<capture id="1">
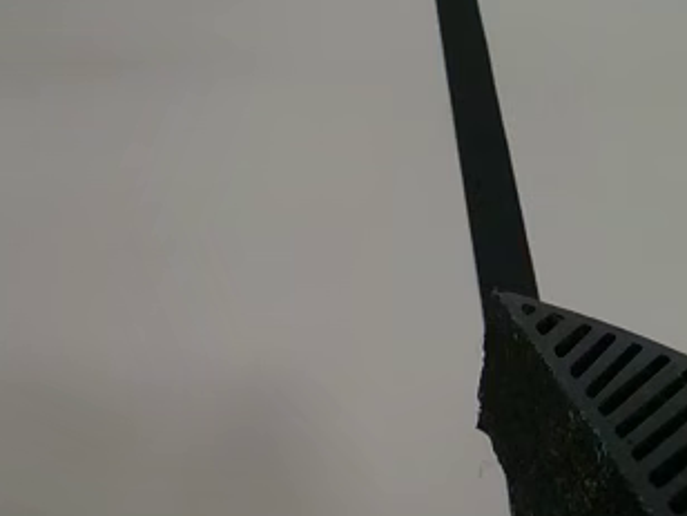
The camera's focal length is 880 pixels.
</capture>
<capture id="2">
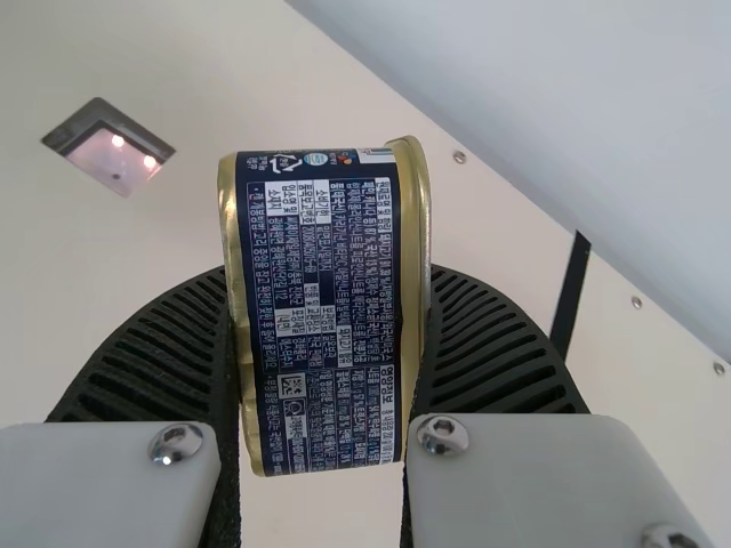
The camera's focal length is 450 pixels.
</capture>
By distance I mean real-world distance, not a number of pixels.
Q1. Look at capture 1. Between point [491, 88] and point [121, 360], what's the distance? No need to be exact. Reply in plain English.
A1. ~25 centimetres

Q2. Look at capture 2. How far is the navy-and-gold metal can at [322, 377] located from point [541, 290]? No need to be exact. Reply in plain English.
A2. Somewhere around 38 centimetres.

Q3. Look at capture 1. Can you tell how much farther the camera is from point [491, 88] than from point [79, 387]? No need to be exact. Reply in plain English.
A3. Estimated 15 centimetres.

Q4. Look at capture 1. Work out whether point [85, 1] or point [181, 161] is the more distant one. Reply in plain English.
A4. The farther one is point [85, 1].

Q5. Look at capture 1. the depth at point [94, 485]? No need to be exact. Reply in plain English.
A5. The camera is 30 centimetres from point [94, 485].

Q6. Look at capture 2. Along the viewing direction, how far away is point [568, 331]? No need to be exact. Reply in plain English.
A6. Approximately 43 centimetres.

